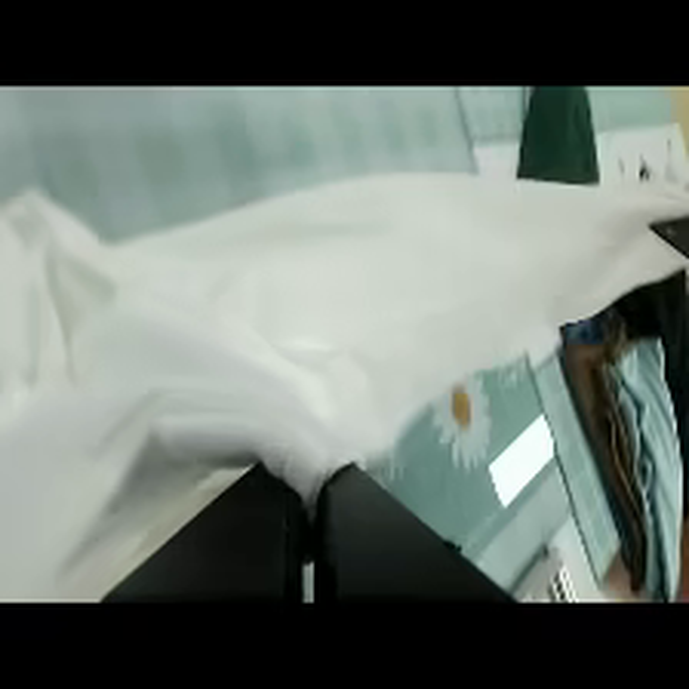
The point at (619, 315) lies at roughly 44.5 inches from the camera.
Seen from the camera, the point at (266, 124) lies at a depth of 23.4 inches.
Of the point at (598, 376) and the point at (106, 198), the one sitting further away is the point at (598, 376).
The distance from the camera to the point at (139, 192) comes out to 19.3 inches.
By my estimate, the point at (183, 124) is 20.8 inches from the camera.
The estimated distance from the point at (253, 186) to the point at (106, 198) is 5.4 inches.
